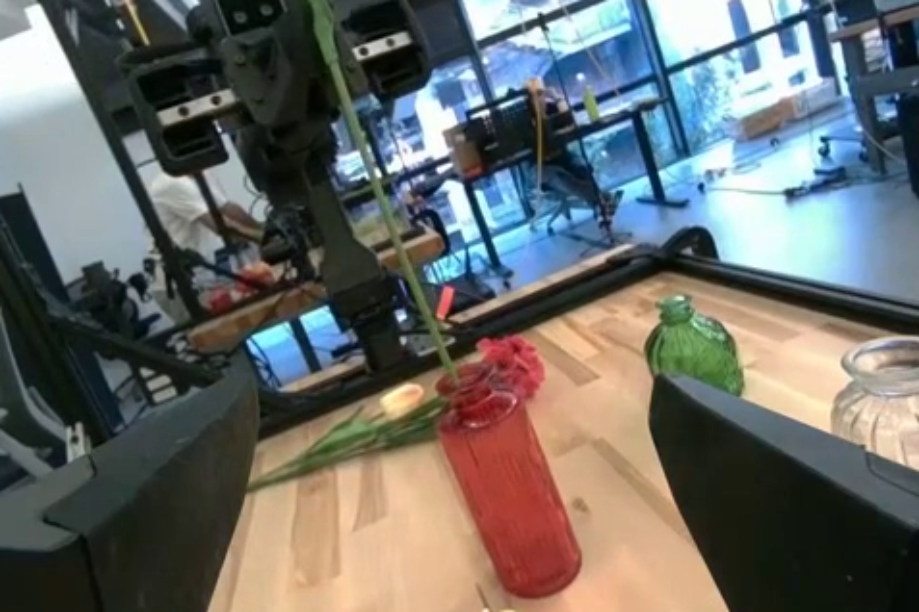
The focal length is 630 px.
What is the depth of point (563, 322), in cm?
75.6
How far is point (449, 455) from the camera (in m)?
0.35
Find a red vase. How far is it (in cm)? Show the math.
Position in the image: (488, 439)
Opposite edges: (460, 368), (550, 593)
Span in the image = sqrt((550 - 460)**2 + (593 - 368)**2) = 242 px
Actual span ~ 13.7 cm
Depth = focal length * actual span / span in the image = 630 * 13.7 / 242 = 35.7 cm
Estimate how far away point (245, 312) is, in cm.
182.2
